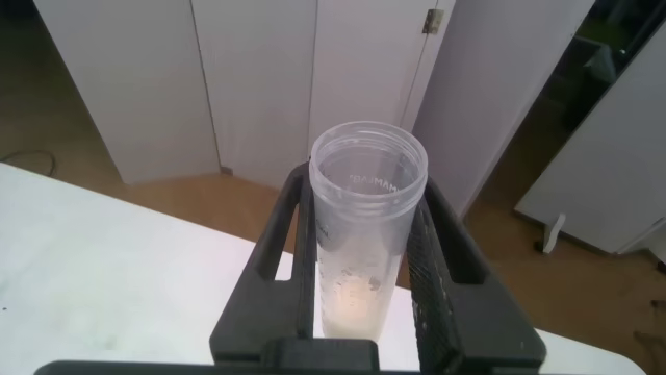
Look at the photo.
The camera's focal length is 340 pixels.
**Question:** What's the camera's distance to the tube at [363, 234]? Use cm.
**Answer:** 10.4 cm or so.

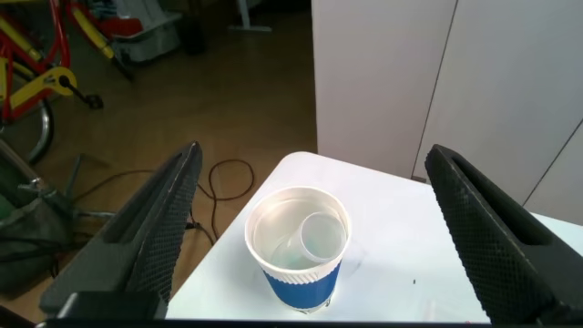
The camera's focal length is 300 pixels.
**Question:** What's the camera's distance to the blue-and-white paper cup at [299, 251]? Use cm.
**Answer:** 22.1 cm or so.

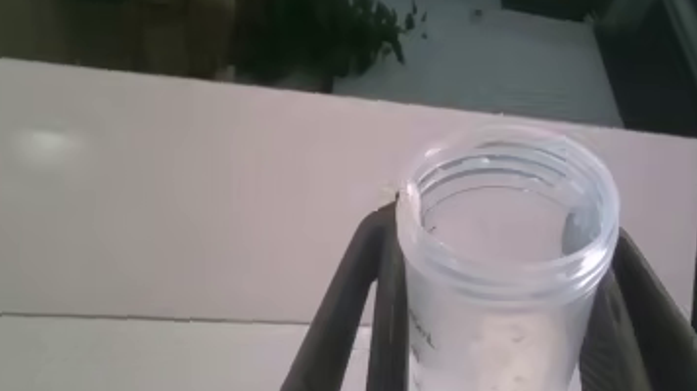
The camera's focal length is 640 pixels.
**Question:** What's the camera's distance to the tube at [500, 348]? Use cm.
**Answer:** 10.1 cm or so.

